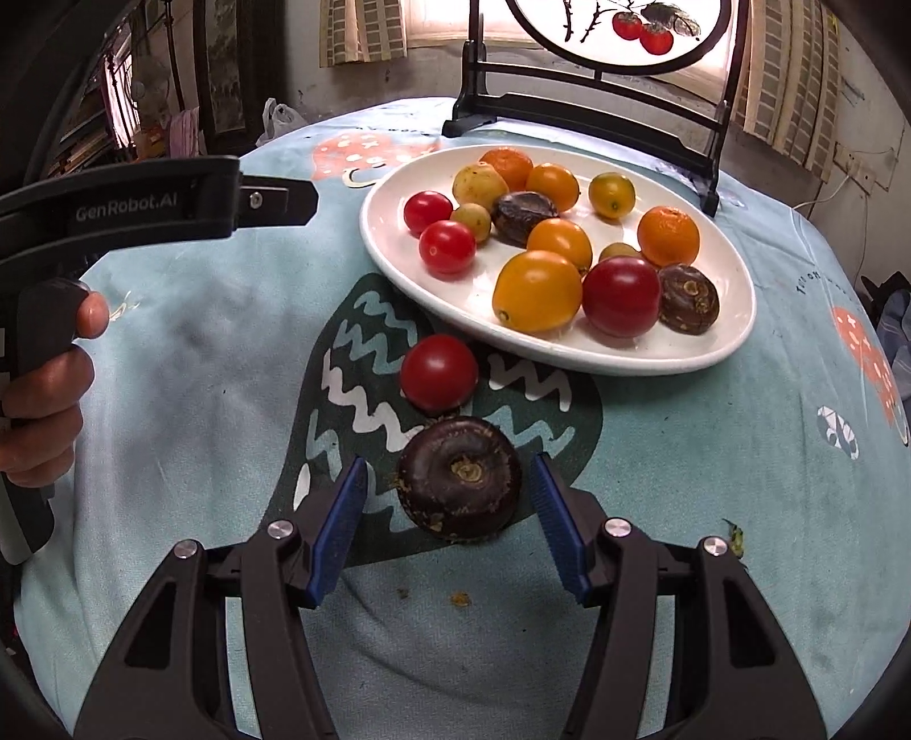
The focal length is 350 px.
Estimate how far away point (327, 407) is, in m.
0.142
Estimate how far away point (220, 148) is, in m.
1.189
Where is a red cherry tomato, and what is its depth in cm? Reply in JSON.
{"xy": [438, 376], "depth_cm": 13.0}
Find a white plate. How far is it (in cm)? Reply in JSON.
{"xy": [662, 345], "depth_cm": 15.5}
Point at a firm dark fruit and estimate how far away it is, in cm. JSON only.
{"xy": [460, 473], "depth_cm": 10.7}
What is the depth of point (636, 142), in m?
0.333
